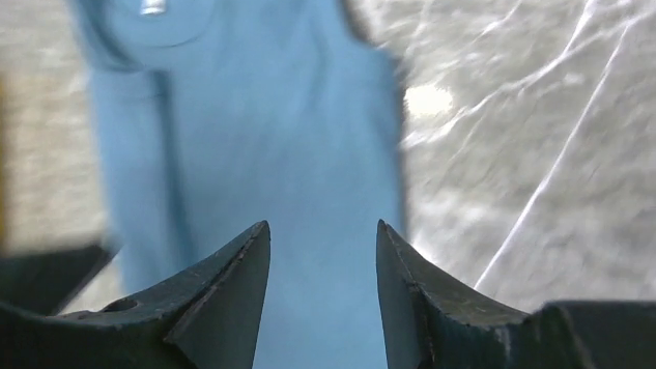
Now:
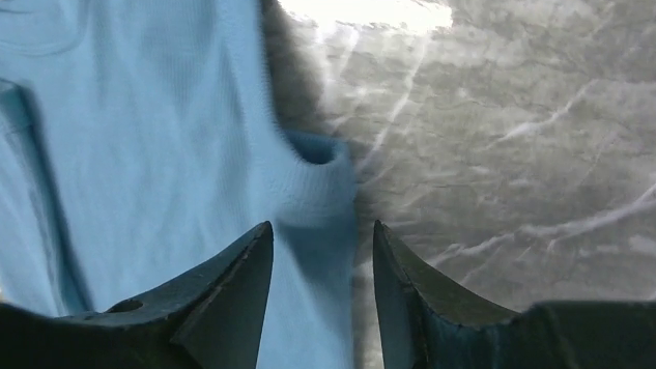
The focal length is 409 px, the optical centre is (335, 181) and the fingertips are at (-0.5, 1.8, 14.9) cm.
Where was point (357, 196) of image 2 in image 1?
[399, 89]
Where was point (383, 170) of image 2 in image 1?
[414, 69]
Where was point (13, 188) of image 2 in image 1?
[145, 140]
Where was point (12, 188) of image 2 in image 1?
[144, 140]
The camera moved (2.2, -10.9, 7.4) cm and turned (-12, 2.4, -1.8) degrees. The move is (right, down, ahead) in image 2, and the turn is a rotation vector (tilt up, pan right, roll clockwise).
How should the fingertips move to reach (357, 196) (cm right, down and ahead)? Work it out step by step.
Same point in image 1: (399, 89)
Lens distortion: small
With the camera's turn undone = (399, 89) rotated by (12, -2.4, 1.8) degrees = (390, -4)
Parallax in y = -4 - 196 = -200 px
Pixels from centre = -4 - 181 = -185 px
Depth = (focal length × move down - pixels from centre × move ahead) / parallax = (409 × (-10.9) - (-185) × 7.4) / (-200) = (-4458.1 - (-1369)) / (-200) = -3089.1 / (-200) = 15.4 cm
Right of the camera = (x - centre x) × depth / focal length = (357 - 335) × 15.4 / 409 = 0.8 cm
Down from the camera = (y - centre y) × depth / focal length = (196 - 181) × 15.4 / 409 = 0.6 cm
From the fingertips = (right, down, depth) - fingertips = (0.8, 0.6, 15.4) - (-0.5, 1.8, 14.9) = (1.3, -1.2, 0.5) cm
Between the fingers? maybe
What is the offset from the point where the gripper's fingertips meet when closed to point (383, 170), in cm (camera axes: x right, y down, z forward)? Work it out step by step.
Same point in image 1: (414, 69)
Lens distortion: small
With the camera's turn undone = (414, 69) rotated by (12, -2.4, 1.8) degrees = (407, -26)
Parallax in y = -26 - 170 = -196 px
Pixels from centre = -26 - 181 = -207 px
Depth = (focal length × move down - pixels from centre × move ahead) / parallax = (409 × (-10.9) - (-207) × 7.4) / (-196) = (-4458.1 - (-1531.8)) / (-196) = -2926.3 / (-196) = 14.9 cm
Right of the camera = (x - centre x) × depth / focal length = (383 - 335) × 14.9 / 409 = 1.7 cm
Down from the camera = (y - centre y) × depth / focal length = (170 - 181) × 14.9 / 409 = -0.4 cm
From the fingertips = (right, down, depth) - fingertips = (1.7, -0.4, 14.9) - (-0.5, 1.8, 14.9) = (2.2, -2.2, 0.0) cm
Between the fingers? no
